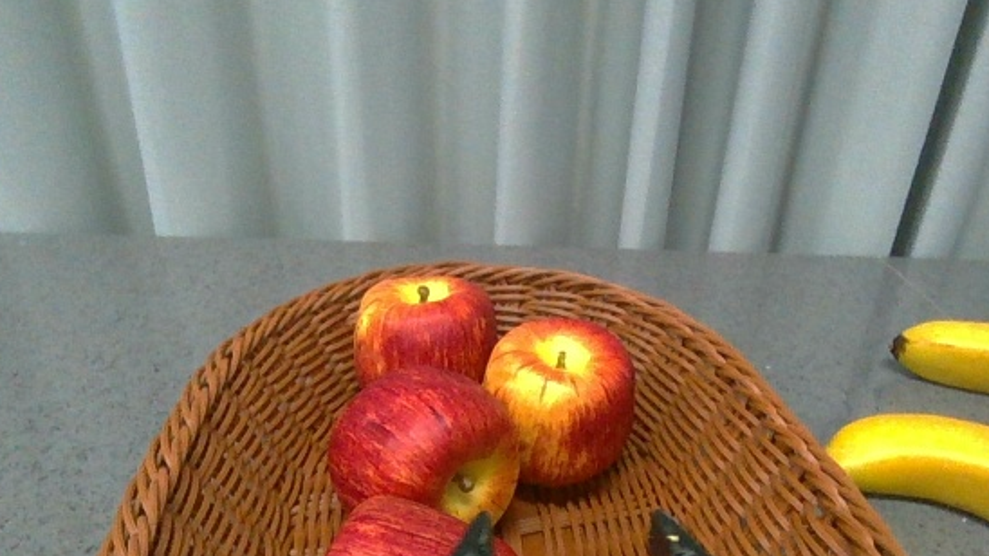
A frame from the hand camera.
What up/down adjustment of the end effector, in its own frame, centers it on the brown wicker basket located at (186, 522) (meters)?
The gripper should go 0.098 m down.
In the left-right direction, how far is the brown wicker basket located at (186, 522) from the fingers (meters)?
Close to 0.113 m to the left.
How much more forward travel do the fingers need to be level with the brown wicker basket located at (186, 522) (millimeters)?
Around 108 mm forward.
